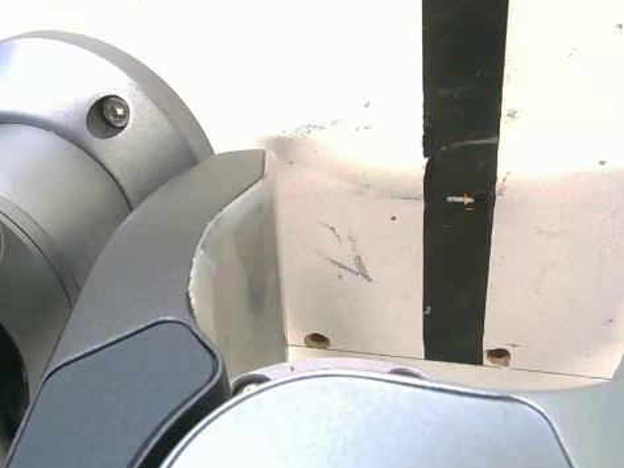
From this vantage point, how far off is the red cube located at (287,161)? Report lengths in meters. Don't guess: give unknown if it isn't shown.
unknown
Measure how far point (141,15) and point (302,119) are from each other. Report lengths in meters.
About 0.06 m.
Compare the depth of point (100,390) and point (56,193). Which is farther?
Point (56,193) is more distant.
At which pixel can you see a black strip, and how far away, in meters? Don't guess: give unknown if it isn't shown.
(466,124), 0.14 m
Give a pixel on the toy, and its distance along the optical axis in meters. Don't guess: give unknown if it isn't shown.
unknown
